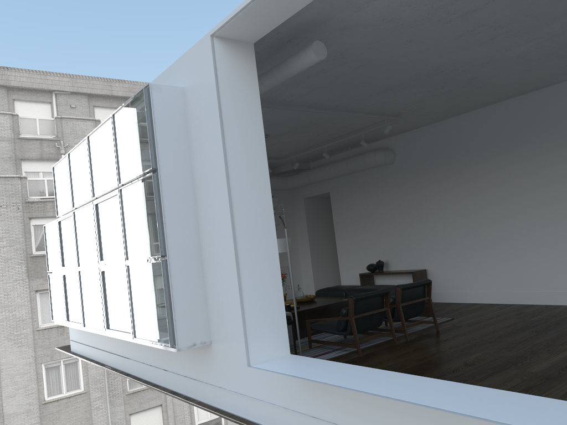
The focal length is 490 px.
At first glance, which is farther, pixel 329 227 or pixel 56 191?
pixel 56 191

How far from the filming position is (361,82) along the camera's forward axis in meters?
5.99

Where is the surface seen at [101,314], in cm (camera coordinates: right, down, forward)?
(-826, 464, 2230)

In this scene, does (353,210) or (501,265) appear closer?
(501,265)

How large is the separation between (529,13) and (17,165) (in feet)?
44.3

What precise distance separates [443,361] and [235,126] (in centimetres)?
328

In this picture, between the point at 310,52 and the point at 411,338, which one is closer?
the point at 310,52

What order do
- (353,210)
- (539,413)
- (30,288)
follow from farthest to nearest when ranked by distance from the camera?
1. (30,288)
2. (353,210)
3. (539,413)

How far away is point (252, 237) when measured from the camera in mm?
3415

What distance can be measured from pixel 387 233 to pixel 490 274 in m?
2.25

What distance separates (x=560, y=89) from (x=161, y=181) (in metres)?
6.00

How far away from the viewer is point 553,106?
7201mm

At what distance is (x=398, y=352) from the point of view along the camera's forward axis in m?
5.58

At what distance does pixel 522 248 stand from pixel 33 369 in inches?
497

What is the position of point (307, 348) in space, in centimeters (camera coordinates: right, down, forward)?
(31, 175, 634)

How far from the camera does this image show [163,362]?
208 inches

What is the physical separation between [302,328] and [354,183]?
431 cm

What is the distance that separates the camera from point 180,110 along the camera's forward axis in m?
4.51

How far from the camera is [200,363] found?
4.60m

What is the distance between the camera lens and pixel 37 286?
13.8m

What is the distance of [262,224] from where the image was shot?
3478 mm

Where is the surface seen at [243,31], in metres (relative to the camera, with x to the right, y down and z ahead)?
(-0.28, -1.26, 3.42)

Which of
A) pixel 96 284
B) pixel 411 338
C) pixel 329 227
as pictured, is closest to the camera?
pixel 411 338
